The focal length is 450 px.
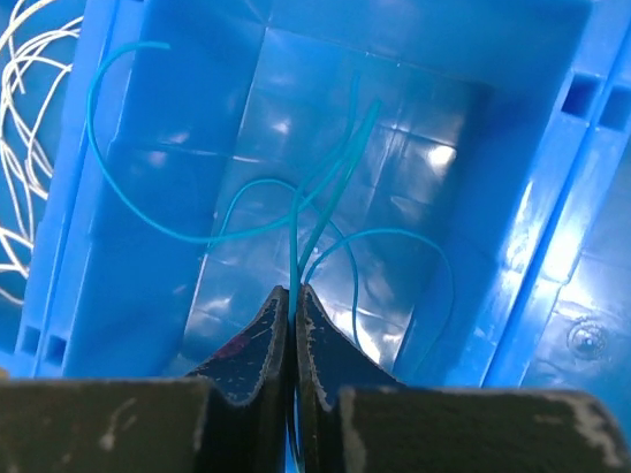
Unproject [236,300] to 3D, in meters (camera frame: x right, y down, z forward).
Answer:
(-0.047, 0.038, 0.269)

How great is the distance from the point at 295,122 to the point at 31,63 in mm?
167

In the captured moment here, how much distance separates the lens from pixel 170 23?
0.527ft

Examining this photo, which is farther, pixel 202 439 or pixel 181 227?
pixel 181 227

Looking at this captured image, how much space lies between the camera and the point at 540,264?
13.4 cm

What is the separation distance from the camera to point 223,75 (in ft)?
0.701

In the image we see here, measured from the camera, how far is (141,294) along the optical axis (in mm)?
206

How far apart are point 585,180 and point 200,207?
17.6 centimetres

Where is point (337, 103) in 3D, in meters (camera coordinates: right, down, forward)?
(0.012, -0.072, 0.244)

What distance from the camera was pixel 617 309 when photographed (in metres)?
0.235

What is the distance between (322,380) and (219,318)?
0.207 metres

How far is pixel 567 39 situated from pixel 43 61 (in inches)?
10.70

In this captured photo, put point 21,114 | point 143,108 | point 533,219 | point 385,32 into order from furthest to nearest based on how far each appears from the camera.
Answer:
1. point 21,114
2. point 385,32
3. point 143,108
4. point 533,219

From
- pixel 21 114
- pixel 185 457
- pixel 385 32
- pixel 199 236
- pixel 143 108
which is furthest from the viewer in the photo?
pixel 21 114

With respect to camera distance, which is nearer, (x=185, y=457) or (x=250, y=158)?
(x=185, y=457)

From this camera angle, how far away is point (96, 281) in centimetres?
16.9

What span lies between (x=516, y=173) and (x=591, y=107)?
0.089 ft

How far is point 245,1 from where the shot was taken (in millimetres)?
209

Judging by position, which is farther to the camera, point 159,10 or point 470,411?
point 159,10

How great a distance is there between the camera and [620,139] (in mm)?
126

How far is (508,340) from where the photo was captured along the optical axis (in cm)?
13.8

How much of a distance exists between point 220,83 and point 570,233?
16.2cm

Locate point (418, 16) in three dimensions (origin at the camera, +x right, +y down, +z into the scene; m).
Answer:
(0.039, -0.084, 0.171)
